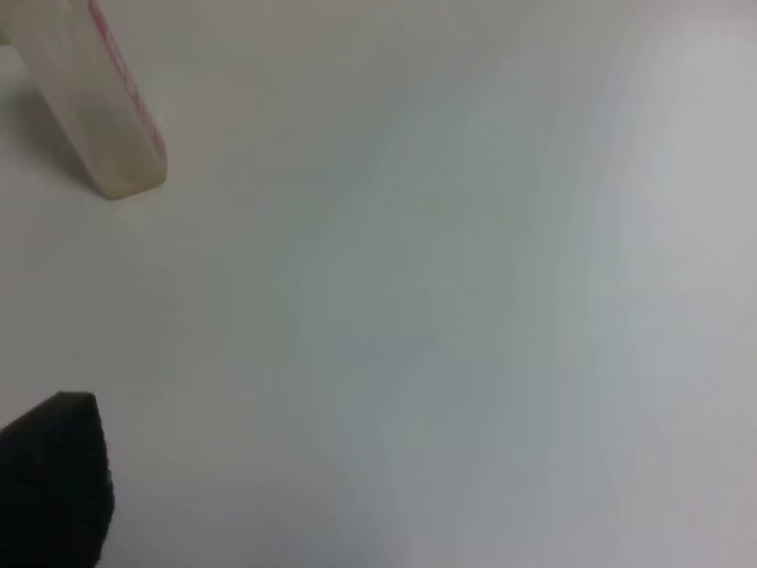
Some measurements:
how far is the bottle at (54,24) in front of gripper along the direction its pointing roughly 265 millimetres
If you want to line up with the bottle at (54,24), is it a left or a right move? left
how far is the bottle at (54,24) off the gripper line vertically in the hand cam up by 37 millimetres
